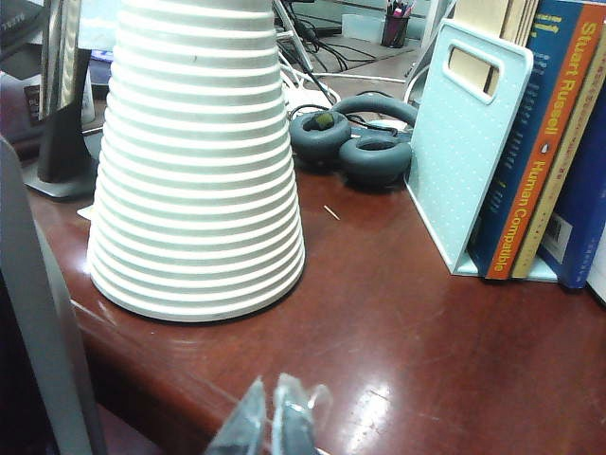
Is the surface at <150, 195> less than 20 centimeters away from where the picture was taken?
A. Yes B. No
B. No

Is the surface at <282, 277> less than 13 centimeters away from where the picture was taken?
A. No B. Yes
A. No

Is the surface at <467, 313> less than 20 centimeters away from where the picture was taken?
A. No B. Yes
A. No

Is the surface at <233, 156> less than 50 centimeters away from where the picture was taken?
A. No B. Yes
B. Yes

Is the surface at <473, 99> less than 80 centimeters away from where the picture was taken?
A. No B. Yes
B. Yes

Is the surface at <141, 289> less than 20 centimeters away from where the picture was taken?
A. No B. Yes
A. No

